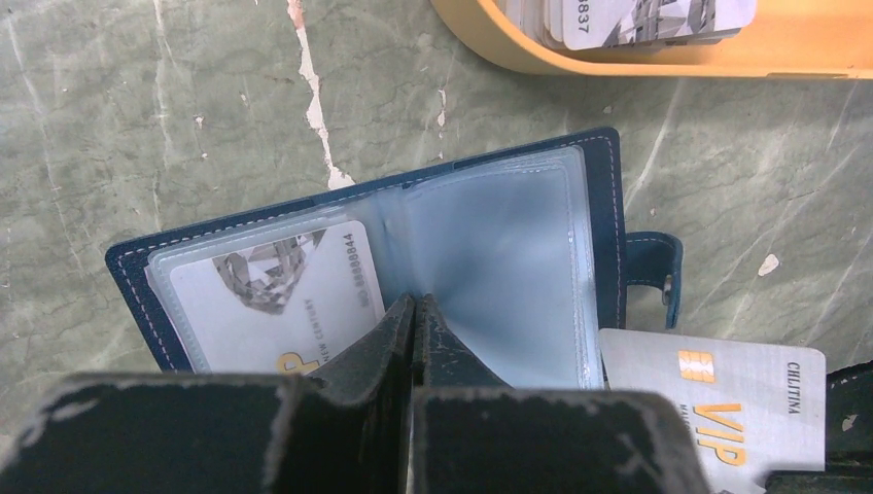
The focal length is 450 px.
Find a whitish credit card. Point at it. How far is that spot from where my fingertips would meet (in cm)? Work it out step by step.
Where the fingertips would meet: pixel (416, 302), depth ≈ 14.9 cm
Whitish credit card: pixel (280, 298), depth ≈ 13.1 cm
Ahead = object depth - fingertip depth = 13.1 - 14.9 = -1.8 cm
Right of the fingertips ≈ -4.0 cm
Down from the fingertips ≈ -0.3 cm
Distance = sqrt(ahead^2 + right^2 + down^2) = sqrt((-1.8)^2 + (-4.0)^2 + (-0.3)^2) = 4.4 cm
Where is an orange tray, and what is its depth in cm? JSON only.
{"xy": [807, 36], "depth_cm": 14.9}
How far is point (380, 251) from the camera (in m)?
0.139
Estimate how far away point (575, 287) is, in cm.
15.1
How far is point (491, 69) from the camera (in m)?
0.133
